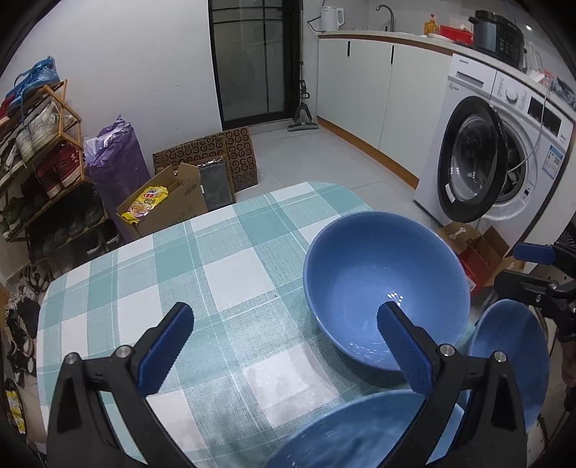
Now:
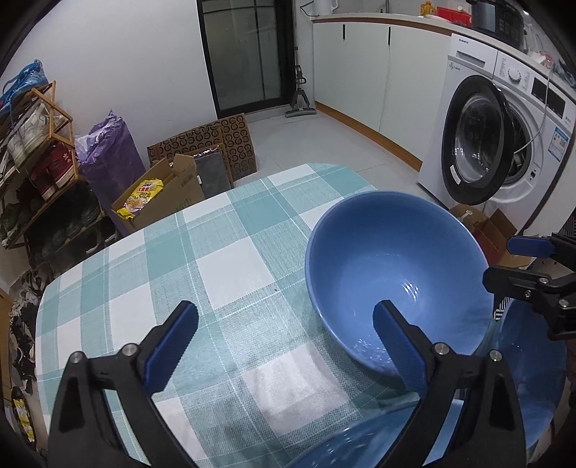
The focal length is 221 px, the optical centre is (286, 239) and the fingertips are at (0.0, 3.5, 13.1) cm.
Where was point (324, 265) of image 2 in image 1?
[321, 275]
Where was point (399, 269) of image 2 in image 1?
[387, 281]
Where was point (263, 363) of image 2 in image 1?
[262, 359]
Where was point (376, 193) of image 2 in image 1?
[371, 213]
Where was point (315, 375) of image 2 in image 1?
[308, 372]
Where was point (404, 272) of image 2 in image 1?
[392, 283]
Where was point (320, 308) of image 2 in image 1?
[317, 312]
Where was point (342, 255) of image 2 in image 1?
[336, 266]
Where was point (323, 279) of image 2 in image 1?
[319, 287]
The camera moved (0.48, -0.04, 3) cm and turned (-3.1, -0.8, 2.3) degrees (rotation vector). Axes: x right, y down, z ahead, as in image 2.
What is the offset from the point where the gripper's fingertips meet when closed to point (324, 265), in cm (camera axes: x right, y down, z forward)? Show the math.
Same point in image 1: (321, 275)
Lens distortion: small
With the camera's turn undone = (321, 275) rotated by (3.1, 0.8, -2.3) degrees = (325, 261)
Shift in y = 261 - 265 = -4 px, too small to triangulate
Estimated depth ≈ 18.5 cm
Right of the camera ≈ 3.3 cm
Down from the camera ≈ 2.3 cm
Offset = (right, down, depth) - fingertips = (3.3, 2.3, 18.5) - (0.0, 3.5, 13.1) = (3.3, -1.2, 5.4) cm
If I closed now, would that point be between the fingertips? no
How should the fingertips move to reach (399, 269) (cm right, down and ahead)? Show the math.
Same point in image 1: (387, 281)
Lens distortion: too large to triangulate
Estimated depth ≈ 22.0 cm
Right of the camera ≈ 12.5 cm
Down from the camera ≈ 3.4 cm
Offset = (right, down, depth) - fingertips = (12.5, 3.4, 22.0) - (0.0, 3.5, 13.1) = (12.5, -0.1, 8.9) cm
If I closed now, would that point be between the fingertips? no
